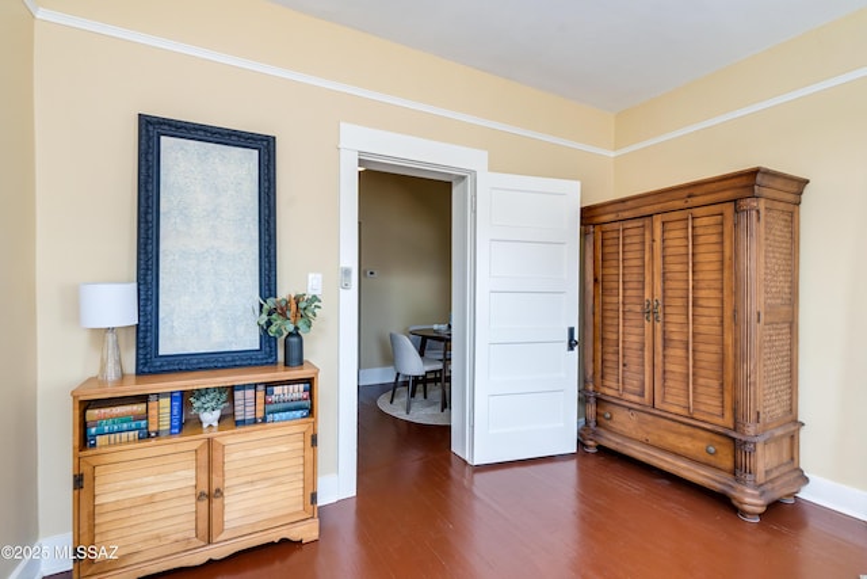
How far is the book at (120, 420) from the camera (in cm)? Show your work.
Edge pixels: (86, 422), (146, 419)
Real span ≈ 26.1 cm
Span in pixels = √((146 − 86)² + (422 − 419)²) = 60 px
Focal length ≈ 420 px
Depth = focal length × real span ÷ span in pixels = 420 × 26.1 ÷ 60 = 182.7 cm
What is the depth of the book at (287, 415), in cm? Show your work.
Edge pixels: (265, 419), (309, 413)
Real span ≈ 22.2 cm
Span in pixels = √((309 − 265)² + (419 − 413)²) = 44 px
Depth = focal length × real span ÷ span in pixels = 420 × 22.2 ÷ 44 = 211.9 cm
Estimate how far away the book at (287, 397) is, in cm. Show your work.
Edge pixels: (265, 399), (309, 396)
Real span ≈ 22.7 cm
Span in pixels = √((309 − 265)² + (399 − 396)²) = 44 px
Depth = focal length × real span ÷ span in pixels = 420 × 22.7 ÷ 44 = 216.7 cm
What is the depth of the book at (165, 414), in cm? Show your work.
Edge pixels: (165, 392), (164, 435)
Real span ≈ 19.4 cm
Span in pixels = √((165 − 164)² + (435 − 392)²) = 43 px
Depth = focal length × real span ÷ span in pixels = 420 × 19.4 ÷ 43 = 189.5 cm
